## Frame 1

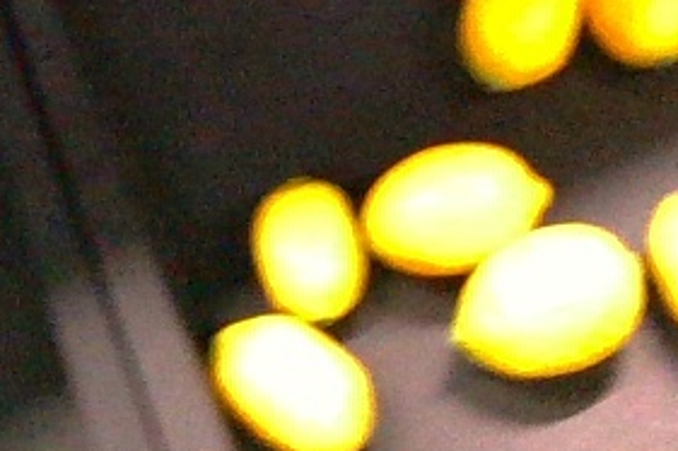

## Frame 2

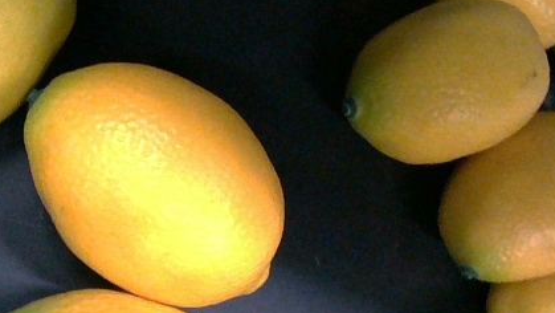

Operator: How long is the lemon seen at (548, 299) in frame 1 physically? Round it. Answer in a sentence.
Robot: Measured along its longest side, the lemon seen at (548, 299) in frame 1 is about 9 centimeters.
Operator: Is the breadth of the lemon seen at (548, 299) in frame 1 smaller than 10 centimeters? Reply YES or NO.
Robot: YES
